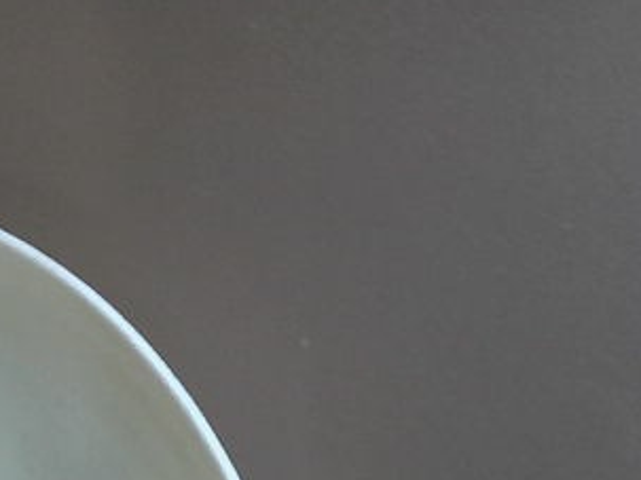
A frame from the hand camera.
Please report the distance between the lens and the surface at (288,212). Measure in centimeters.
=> 19.1 cm
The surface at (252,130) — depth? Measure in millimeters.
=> 194 mm
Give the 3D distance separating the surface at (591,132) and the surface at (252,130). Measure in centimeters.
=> 6.4 cm
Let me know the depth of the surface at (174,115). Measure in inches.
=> 7.7 in
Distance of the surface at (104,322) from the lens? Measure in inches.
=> 6.9 in
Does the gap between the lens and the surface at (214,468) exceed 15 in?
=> No
